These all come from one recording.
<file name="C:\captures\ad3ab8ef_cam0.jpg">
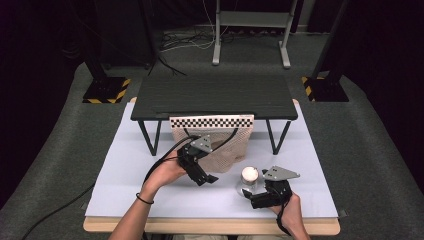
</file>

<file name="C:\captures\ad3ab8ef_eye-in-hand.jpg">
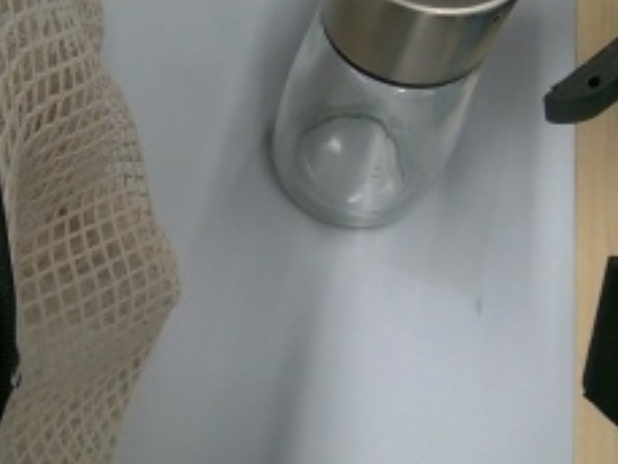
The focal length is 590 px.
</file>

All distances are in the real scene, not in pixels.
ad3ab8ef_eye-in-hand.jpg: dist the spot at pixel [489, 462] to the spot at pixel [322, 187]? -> around 113 millimetres
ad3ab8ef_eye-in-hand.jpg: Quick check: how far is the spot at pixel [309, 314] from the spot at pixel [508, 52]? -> around 165 millimetres
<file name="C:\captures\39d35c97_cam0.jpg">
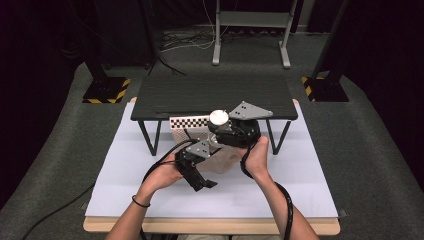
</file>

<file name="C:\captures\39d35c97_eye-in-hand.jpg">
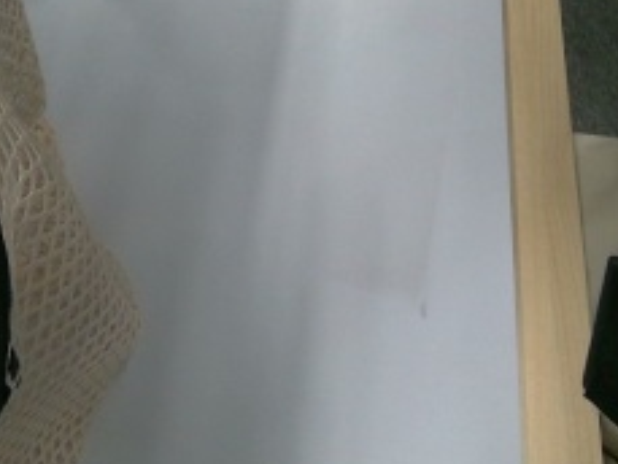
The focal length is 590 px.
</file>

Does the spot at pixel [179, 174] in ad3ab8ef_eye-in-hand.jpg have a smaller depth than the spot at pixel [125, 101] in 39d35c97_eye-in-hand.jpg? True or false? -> true
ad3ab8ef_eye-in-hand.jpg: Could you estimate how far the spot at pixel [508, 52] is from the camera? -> around 290 millimetres
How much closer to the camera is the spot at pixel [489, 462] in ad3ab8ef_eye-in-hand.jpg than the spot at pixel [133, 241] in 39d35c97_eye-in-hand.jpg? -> 35 millimetres
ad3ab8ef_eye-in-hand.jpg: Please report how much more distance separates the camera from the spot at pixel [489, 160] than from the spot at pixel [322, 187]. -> around 38 millimetres
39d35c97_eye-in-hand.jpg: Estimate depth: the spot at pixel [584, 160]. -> around 298 millimetres
